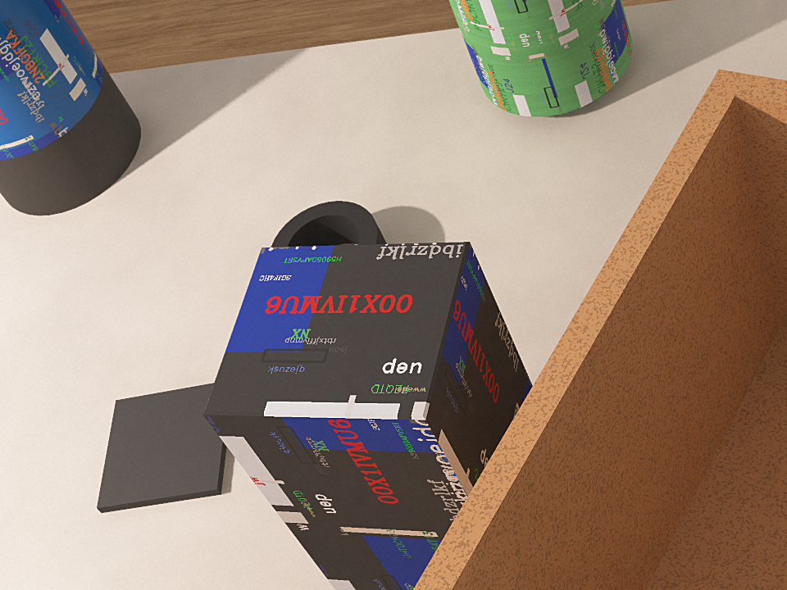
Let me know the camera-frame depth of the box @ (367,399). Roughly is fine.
Depth: 0.40 metres.
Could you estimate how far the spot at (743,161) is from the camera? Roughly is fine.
0.45 metres from the camera.
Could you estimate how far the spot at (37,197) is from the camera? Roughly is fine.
Roughly 0.68 metres from the viewpoint.
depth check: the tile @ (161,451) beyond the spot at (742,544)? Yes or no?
yes
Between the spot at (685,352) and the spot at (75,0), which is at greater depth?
I think the spot at (75,0).
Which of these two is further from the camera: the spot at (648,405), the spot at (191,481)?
The spot at (191,481).
